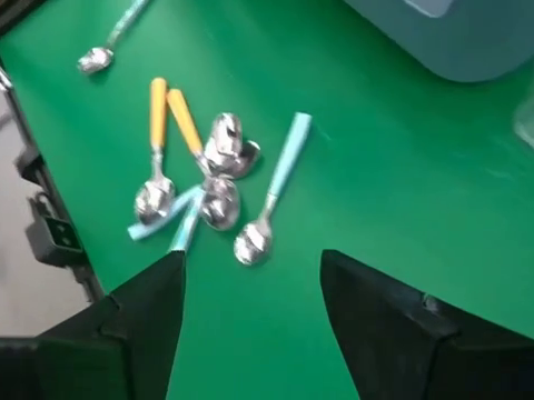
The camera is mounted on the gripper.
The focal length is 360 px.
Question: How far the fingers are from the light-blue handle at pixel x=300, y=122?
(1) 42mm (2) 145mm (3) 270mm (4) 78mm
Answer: (3)

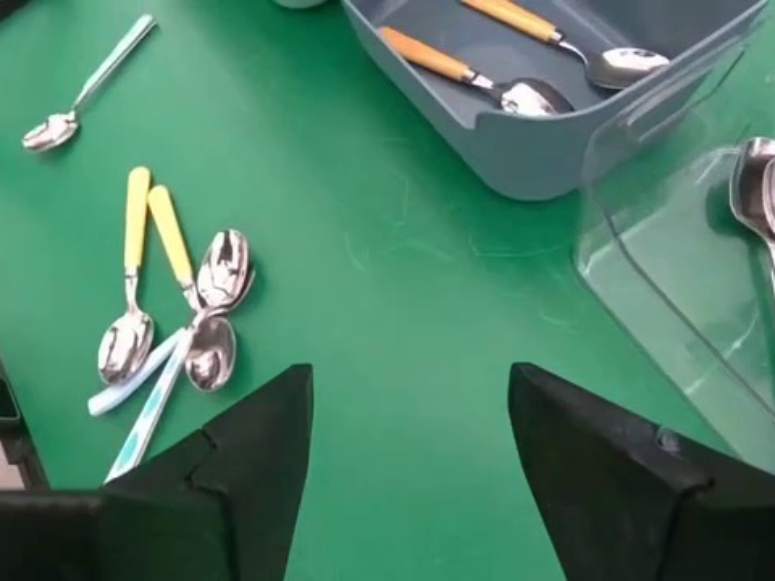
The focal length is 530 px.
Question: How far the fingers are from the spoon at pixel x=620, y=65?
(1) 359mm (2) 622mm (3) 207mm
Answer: (1)

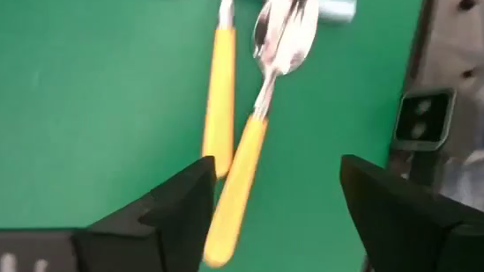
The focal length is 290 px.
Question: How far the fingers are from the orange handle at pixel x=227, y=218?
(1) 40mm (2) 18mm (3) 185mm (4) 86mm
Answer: (4)

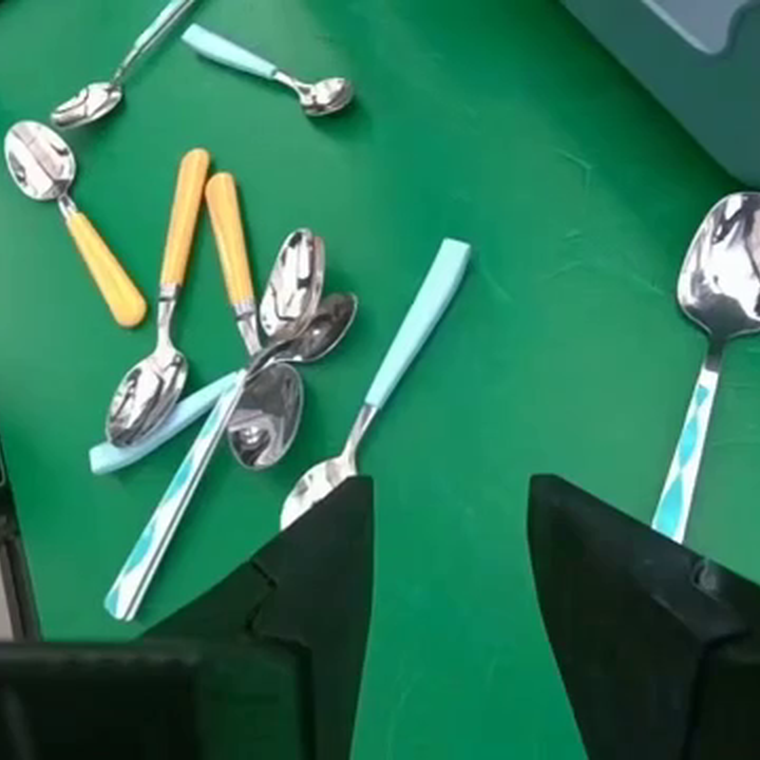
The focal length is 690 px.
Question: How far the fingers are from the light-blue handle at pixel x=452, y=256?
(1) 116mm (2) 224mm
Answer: (2)

